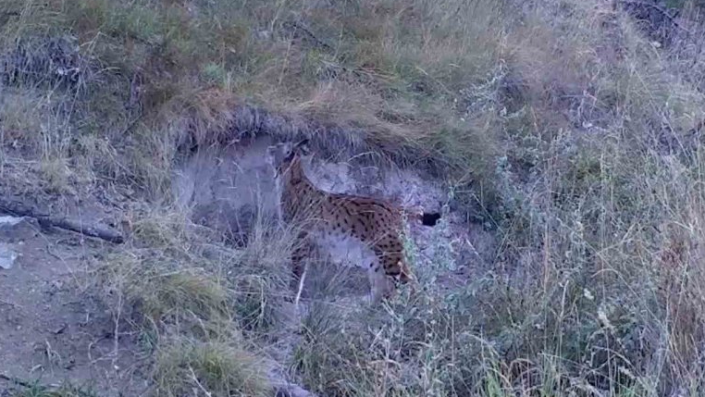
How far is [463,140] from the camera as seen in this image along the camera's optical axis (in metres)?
6.69

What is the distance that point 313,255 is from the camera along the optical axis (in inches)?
237

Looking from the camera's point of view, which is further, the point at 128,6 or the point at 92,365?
the point at 128,6

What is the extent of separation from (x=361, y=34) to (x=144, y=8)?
1570mm

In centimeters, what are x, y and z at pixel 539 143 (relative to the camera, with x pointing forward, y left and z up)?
(632, -115, 33)

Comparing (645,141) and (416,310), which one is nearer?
(416,310)

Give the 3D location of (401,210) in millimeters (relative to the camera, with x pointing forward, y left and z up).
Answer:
(5833, -281, -68)

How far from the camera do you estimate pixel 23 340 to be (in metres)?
4.50

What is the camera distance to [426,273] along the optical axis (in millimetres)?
4773

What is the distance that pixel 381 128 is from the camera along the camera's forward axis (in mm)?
6488

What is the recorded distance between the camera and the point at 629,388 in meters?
4.02

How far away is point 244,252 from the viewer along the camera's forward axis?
5.47 metres

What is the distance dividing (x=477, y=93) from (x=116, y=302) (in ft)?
9.91

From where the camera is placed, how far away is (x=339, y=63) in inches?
270

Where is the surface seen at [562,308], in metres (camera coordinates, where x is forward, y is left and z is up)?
(4.49, -0.91, -0.48)

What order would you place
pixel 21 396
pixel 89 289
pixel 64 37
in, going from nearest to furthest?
pixel 21 396
pixel 89 289
pixel 64 37

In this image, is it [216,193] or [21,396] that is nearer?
[21,396]

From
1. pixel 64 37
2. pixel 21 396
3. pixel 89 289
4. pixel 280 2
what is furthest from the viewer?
pixel 280 2

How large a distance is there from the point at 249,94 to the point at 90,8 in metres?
1.11

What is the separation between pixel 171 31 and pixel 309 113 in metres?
1.02

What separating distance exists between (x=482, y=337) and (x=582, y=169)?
7.11ft

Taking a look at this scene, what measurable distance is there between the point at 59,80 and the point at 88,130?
0.40m

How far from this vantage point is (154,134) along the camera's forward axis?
584cm
